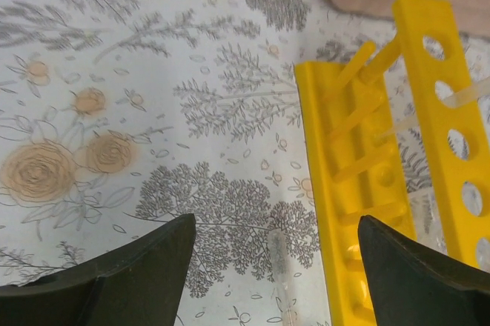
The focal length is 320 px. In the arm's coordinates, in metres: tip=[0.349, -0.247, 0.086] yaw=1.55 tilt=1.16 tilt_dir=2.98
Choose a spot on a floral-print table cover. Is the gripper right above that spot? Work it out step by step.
Floral-print table cover: pixel (136, 125)
Going straight down, the gripper lands at: (245, 236)
Gap right in the picture ≈ -0.080 m
Gap up in the picture ≈ 0.074 m
Picture right, in the arm's axes = (cos(yaw), sin(yaw)) = (cos(1.55), sin(1.55)) = (0.021, 1.000)
Picture up, in the arm's axes = (-sin(yaw), cos(yaw)) = (-1.000, 0.021)
Move = gap right * picture right + gap up * picture up = -0.080 * (0.021, 1.000) + 0.074 * (-1.000, 0.021) = (-0.076, -0.078) m
Goal = tip + move = (0.349, -0.247) + (-0.076, -0.078) = (0.273, -0.325) m
Distance to move = sqrt((-0.076)^2 + (-0.078)^2) = 0.109 m
Lined up (within 0.02 m)? 0.109 >= 0.02, so no
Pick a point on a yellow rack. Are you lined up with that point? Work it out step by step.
Yellow rack: pixel (356, 170)
Going straight down, the gripper lands at: (245, 236)
Gap right in the picture ≈ 0.064 m
Gap up in the picture ≈ 0.041 m
Picture right, in the arm's axes = (cos(yaw), sin(yaw)) = (cos(1.55), sin(1.55)) = (0.021, 1.000)
Picture up, in the arm's axes = (-sin(yaw), cos(yaw)) = (-1.000, 0.021)
Move = gap right * picture right + gap up * picture up = 0.064 * (0.021, 1.000) + 0.041 * (-1.000, 0.021) = (-0.040, 0.065) m
Goal = tip + move = (0.349, -0.247) + (-0.040, 0.065) = (0.309, -0.182) m
Distance to move = sqrt((-0.040)^2 + 0.065^2) = 0.076 m
Lined up (within 0.02 m)? 0.076 >= 0.02, so no
